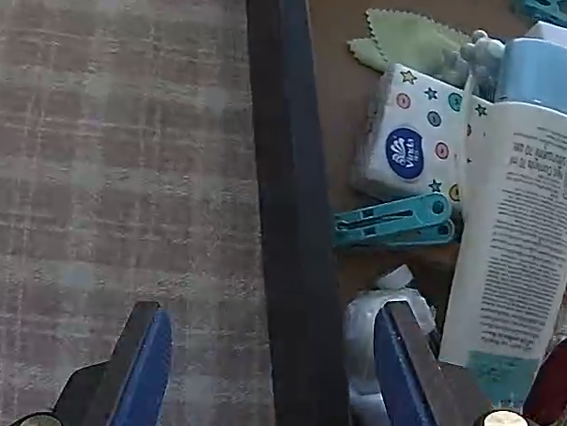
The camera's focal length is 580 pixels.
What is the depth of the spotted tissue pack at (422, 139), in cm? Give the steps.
True size ≈ 4.1 cm
Opposite edges: (366, 125), (464, 151)
Size in the image = √((464 - 366)² + (151 - 125)²) = 101 px
Depth = focal length · true size / size in the image = 580 · 4.1 / 101 = 23.5 cm
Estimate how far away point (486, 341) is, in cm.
18.0
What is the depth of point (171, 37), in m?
0.241
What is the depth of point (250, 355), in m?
0.207
